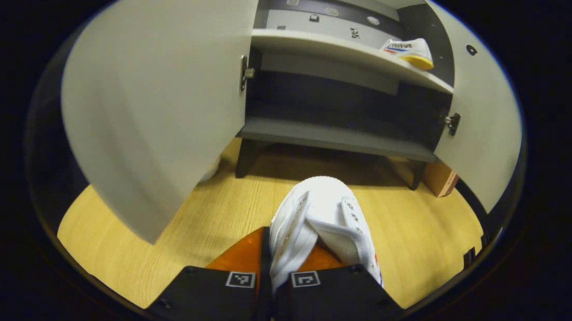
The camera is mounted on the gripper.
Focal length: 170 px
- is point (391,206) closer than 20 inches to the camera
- Yes
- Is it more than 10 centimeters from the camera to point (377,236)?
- Yes
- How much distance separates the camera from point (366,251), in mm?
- Around 76 millimeters
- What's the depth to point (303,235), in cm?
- Around 9.7 centimeters
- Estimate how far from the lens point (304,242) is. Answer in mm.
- Around 93 millimeters
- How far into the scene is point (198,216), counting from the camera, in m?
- Around 0.208 meters
